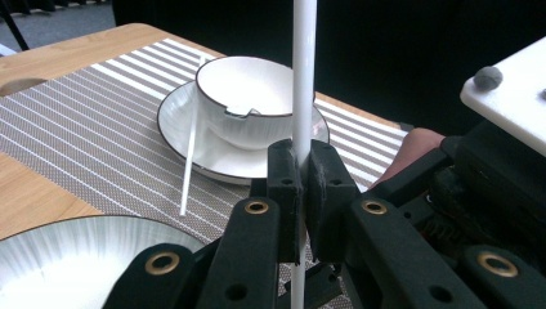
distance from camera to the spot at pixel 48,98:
0.31 meters.
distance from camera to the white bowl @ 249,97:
0.32 meters.
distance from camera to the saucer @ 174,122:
0.29 meters.
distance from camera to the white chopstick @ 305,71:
0.09 meters.
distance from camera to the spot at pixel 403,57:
1.08 meters.
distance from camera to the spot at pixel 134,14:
1.24 meters.
